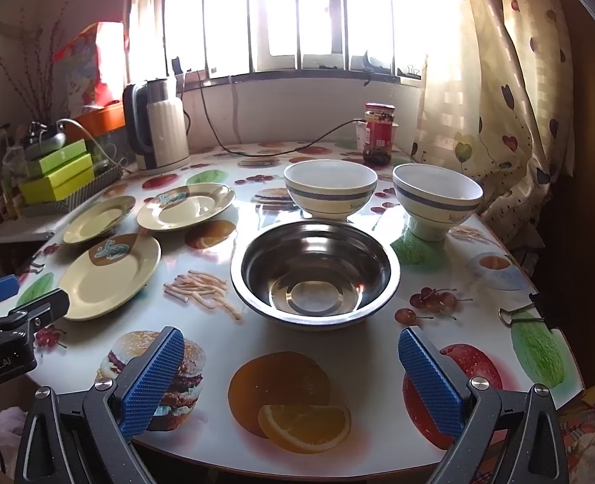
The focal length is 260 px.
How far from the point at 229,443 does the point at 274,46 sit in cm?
91.1

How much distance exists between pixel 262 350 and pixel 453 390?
138 millimetres

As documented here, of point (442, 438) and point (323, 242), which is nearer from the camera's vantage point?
point (442, 438)

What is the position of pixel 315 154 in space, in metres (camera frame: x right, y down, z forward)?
(0.043, -0.212, 0.600)

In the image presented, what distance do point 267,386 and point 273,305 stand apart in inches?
2.80

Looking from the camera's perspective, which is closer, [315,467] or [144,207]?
[315,467]

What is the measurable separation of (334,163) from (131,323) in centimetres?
30.9

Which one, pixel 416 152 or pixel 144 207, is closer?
pixel 144 207

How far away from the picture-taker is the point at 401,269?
9.51 inches

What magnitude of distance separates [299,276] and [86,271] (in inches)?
10.35

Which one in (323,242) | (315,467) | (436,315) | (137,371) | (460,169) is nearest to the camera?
(137,371)

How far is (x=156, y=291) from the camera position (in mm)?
222

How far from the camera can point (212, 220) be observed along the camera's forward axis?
0.332 metres

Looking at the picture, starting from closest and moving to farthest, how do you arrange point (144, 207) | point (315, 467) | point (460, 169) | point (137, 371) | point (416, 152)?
point (137, 371), point (315, 467), point (144, 207), point (460, 169), point (416, 152)

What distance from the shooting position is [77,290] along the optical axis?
212 mm

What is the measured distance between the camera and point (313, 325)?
14.4 cm

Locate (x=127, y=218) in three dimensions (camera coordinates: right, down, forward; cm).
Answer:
(-27.7, -4.2, 35.5)

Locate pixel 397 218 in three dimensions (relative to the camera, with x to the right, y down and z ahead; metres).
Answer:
(0.134, -0.033, 0.327)

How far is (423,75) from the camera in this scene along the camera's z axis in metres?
0.525

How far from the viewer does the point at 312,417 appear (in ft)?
0.422

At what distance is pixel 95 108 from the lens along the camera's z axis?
491mm

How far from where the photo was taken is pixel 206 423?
122 millimetres

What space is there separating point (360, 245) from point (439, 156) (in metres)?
0.516
